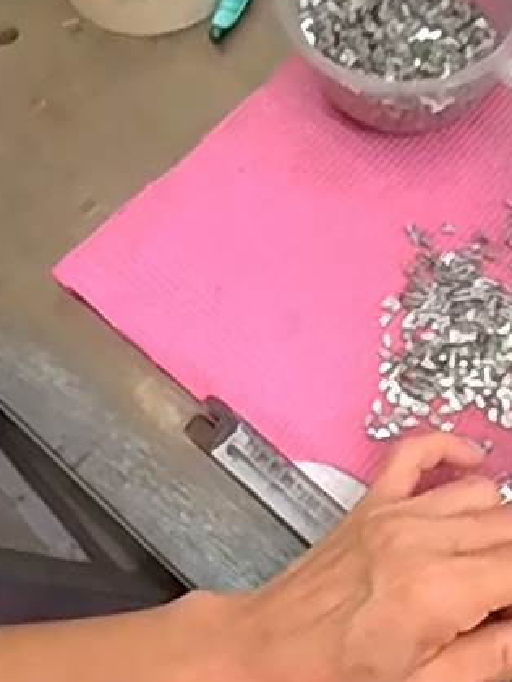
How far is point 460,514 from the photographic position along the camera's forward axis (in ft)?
1.070

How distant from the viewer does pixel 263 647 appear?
30.6 cm

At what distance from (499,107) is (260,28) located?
0.448 feet

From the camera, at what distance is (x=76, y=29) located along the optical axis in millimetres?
502

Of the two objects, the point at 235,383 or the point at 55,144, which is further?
the point at 55,144

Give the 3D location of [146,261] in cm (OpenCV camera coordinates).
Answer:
(-4.9, -3.6, 42.4)

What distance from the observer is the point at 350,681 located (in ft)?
0.963

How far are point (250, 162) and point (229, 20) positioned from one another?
93 millimetres

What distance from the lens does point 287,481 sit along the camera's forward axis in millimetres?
374

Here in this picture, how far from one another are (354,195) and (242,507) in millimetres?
156

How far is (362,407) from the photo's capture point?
387 millimetres

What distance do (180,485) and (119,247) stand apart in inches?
4.54

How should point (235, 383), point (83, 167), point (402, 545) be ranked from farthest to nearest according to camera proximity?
point (83, 167)
point (235, 383)
point (402, 545)

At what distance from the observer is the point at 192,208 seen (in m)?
0.435

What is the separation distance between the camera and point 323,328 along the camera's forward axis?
1.324 feet

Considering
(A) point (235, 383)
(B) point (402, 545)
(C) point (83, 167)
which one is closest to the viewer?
(B) point (402, 545)

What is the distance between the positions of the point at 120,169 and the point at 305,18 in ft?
0.387

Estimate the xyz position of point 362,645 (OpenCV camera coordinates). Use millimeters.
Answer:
(35, 100, 292)

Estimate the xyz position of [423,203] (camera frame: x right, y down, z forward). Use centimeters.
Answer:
(8.0, -6.5, 42.5)

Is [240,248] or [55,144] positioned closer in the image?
[240,248]

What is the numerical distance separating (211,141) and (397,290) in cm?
12.3

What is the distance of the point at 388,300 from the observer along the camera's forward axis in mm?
406

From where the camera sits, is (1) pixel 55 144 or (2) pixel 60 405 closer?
(2) pixel 60 405
